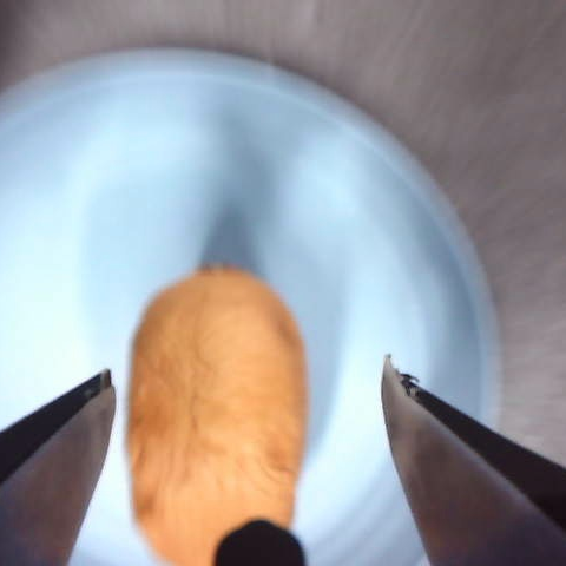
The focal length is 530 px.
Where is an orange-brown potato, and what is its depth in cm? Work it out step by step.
Pixel: (219, 386)
Edges: (129, 416), (305, 416)
Span in the image = 305 - 129 = 176 px
True span: about 4.8 cm
Distance from the camera = focal length * true span / span in the image = 530 * 4.8 / 176 = 14.5 cm
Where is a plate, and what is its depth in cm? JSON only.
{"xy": [127, 170], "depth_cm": 17.5}
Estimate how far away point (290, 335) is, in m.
0.14
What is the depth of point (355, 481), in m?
0.20
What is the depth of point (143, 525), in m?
0.15
